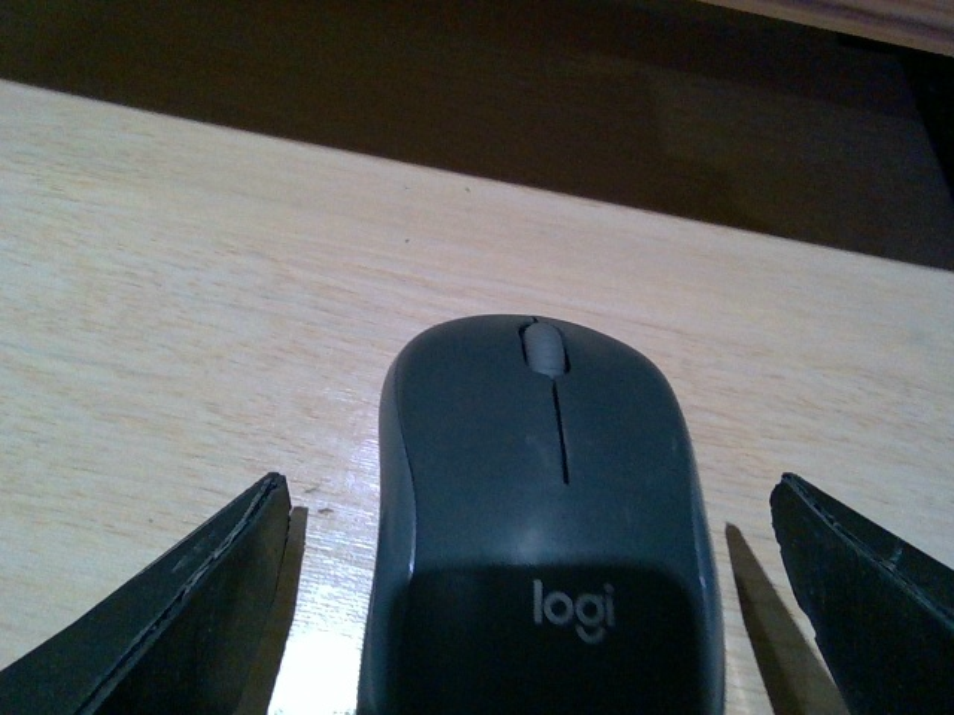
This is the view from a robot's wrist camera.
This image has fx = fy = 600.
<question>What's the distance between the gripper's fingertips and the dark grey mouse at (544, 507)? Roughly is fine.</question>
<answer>13 millimeters</answer>
